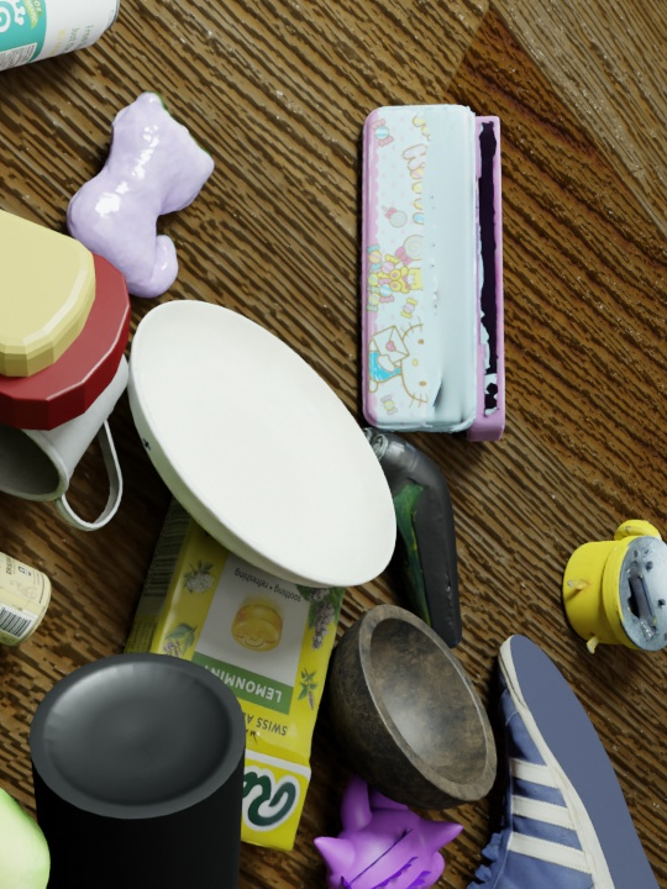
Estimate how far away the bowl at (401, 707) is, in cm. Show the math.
Opposite edges: (409, 611), (409, 805)
True span: about 11.4 cm
Apparent span = 805 - 611 = 194 px
Focal length: about 1130 px
Depth = focal length * true span / apparent span = 1130 * 11.4 / 194 = 66.4 cm
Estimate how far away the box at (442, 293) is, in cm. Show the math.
Opposite edges: (433, 105), (431, 431)
True span: about 21.7 cm
Apparent span = sqrt((433 - 431)^2 + (431 - 105)^2) = 326 px
Depth = focal length * true span / apparent span = 1130 * 21.7 / 326 = 75.2 cm
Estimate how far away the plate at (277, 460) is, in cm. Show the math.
Opposite edges: (136, 328), (382, 572)
True span: about 18.5 cm
Apparent span = sqrt((382 - 136)^2 + (572 - 328)^2) = 346 px
Depth = focal length * true span / apparent span = 1130 * 18.5 / 346 = 60.4 cm
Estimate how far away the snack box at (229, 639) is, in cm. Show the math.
Opposite edges: (172, 503), (288, 849)
True span: about 19.7 cm
Apparent span = sqrt((288 - 172)^2 + (849 - 503)^2) = 365 px
Depth = focal length * true span / apparent span = 1130 * 19.7 / 365 = 61.0 cm
